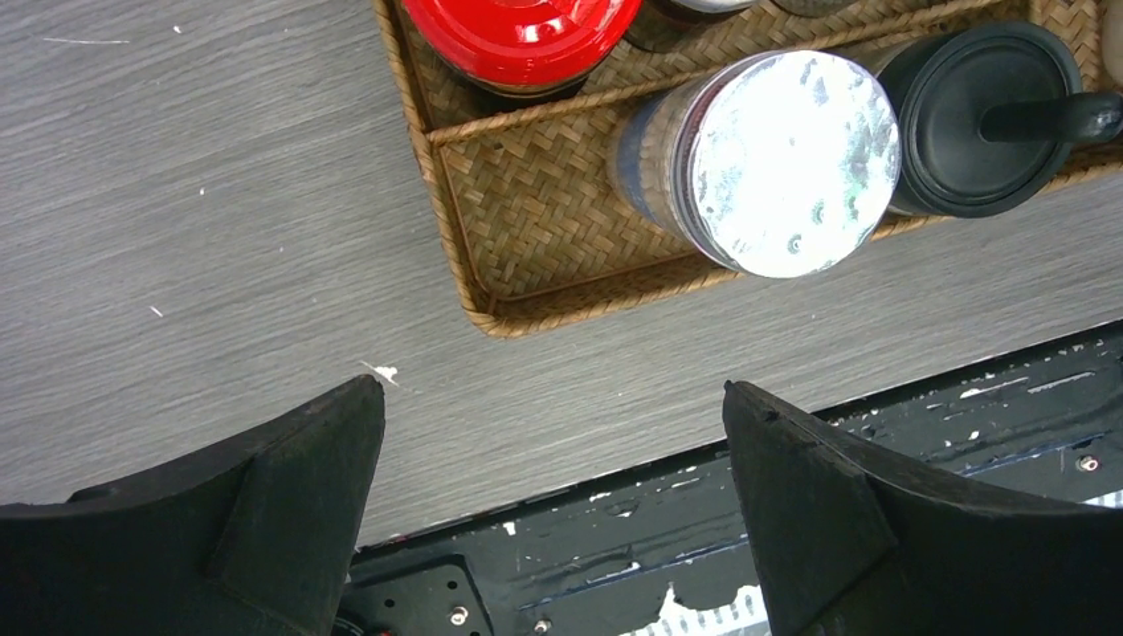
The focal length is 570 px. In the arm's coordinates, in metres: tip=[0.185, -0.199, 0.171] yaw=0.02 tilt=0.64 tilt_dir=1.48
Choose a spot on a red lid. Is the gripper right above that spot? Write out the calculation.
Red lid: at (521, 43)
Going straight down, the gripper lands at: (533, 286)
Gap right in the picture ≈ -0.006 m
Gap up in the picture ≈ 0.087 m
Picture right, in the arm's axes = (cos(yaw), sin(yaw)) = (cos(0.02), sin(0.02)) = (1.000, 0.020)
Picture up, in the arm's axes = (-sin(yaw), cos(yaw)) = (-0.020, 1.000)
Move = gap right × picture right + gap up × picture up = -0.006 × (1.000, 0.020) + 0.087 × (-0.020, 1.000) = (-0.008, 0.087) m
Target = tip + move = (0.185, -0.199) + (-0.008, 0.087) = (0.177, -0.112) m
Distance to move = √((-0.008)² + 0.087²) = 0.087 m
Lined up (within 0.02 m)? 0.087 ≥ 0.02, so no
